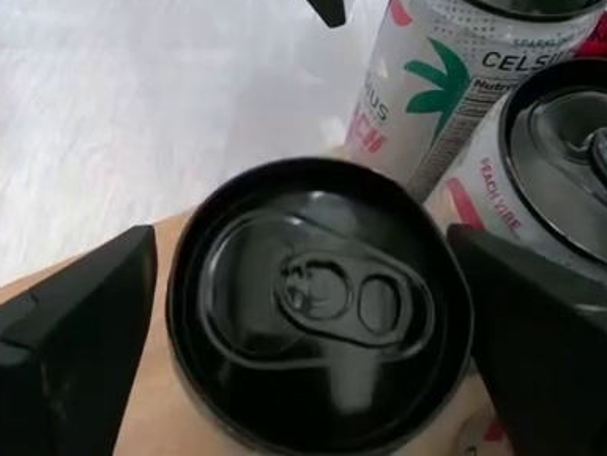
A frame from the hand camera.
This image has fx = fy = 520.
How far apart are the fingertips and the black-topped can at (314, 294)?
1.5 cm
